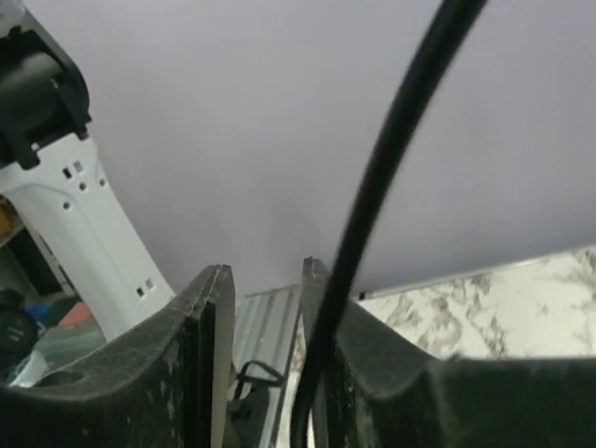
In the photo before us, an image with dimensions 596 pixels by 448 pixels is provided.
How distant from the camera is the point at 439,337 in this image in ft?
1.858

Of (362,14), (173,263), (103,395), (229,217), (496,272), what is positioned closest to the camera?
(103,395)

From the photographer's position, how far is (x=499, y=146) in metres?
0.618

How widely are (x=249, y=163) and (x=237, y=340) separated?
0.230 meters

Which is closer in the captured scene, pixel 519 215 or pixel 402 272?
pixel 519 215

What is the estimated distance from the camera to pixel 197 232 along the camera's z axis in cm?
73.3

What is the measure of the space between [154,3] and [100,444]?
622 millimetres

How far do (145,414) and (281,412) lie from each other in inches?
20.30

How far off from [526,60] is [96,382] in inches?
23.85

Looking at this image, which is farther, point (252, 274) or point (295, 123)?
point (252, 274)

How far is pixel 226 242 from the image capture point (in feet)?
2.414

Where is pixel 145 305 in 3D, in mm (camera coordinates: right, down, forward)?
(-118, 62, 409)

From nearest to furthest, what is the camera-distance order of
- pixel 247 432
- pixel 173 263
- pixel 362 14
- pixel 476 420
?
pixel 476 420 → pixel 247 432 → pixel 362 14 → pixel 173 263

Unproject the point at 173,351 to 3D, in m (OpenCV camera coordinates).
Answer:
(-0.020, 0.020, 0.086)

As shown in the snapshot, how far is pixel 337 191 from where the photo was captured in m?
0.673

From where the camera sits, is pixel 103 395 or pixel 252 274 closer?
pixel 103 395

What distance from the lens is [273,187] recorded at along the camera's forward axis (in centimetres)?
68.4

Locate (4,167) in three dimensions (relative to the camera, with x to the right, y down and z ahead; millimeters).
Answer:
(-199, -38, 350)

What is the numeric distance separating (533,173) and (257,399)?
1.338 feet

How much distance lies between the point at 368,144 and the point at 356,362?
578mm

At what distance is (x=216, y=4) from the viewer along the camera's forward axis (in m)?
0.583

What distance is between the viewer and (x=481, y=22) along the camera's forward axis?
558 millimetres

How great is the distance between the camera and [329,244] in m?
0.711
